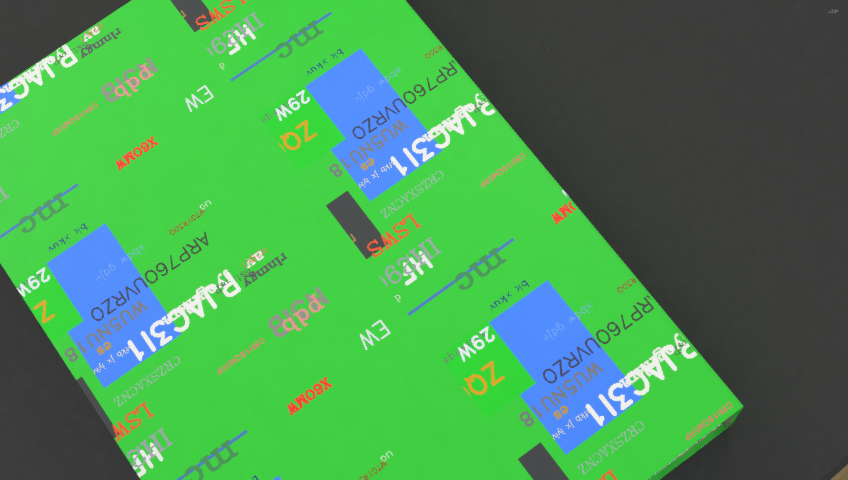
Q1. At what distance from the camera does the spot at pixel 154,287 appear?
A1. 42.8 cm.

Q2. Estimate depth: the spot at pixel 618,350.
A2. 41.0 cm.

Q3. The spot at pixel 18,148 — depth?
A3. 44.7 cm.

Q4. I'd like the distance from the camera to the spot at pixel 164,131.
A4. 44.5 cm.

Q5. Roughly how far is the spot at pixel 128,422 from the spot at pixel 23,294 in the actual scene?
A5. 5.5 cm.

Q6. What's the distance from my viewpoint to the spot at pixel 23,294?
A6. 43.1 cm.

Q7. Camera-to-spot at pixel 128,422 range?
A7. 41.5 cm.

